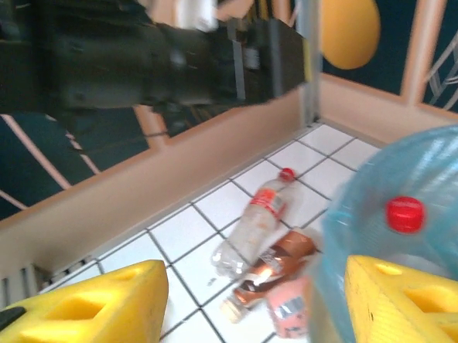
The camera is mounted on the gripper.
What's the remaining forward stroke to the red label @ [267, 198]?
0.376 m
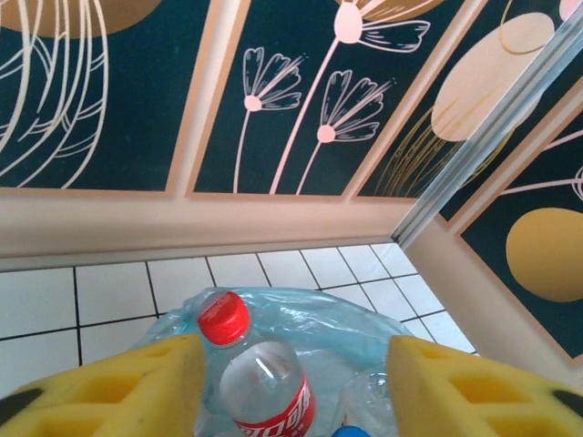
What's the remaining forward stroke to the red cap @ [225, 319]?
0.096 m
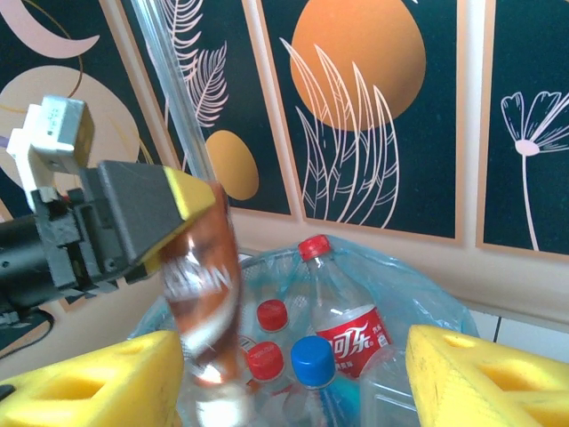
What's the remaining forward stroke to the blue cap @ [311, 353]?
0.107 m
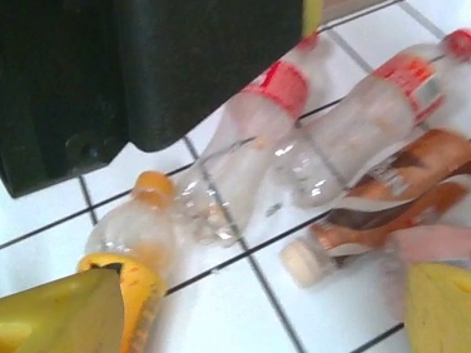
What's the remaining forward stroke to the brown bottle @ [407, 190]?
0.221 m
